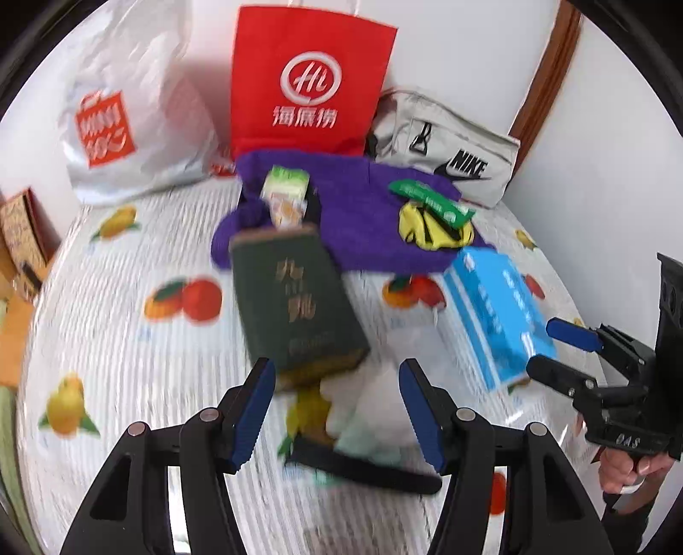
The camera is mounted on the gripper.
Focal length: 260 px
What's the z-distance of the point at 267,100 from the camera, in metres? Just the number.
0.29
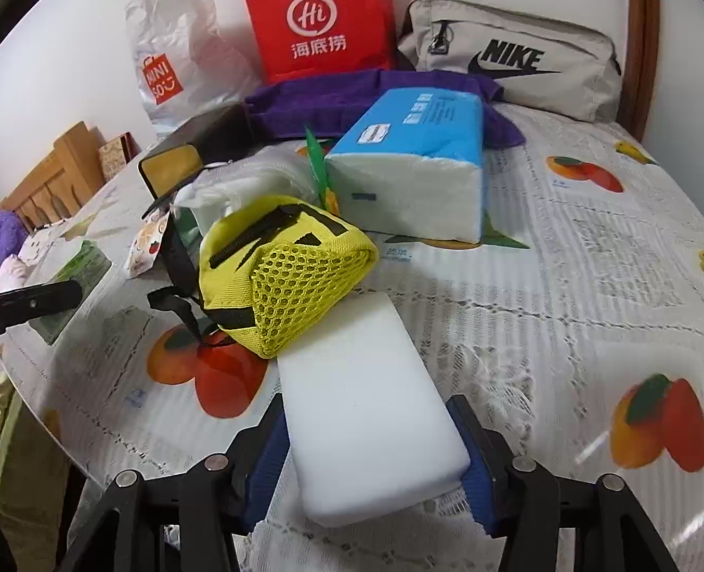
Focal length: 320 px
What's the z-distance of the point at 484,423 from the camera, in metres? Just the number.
0.11
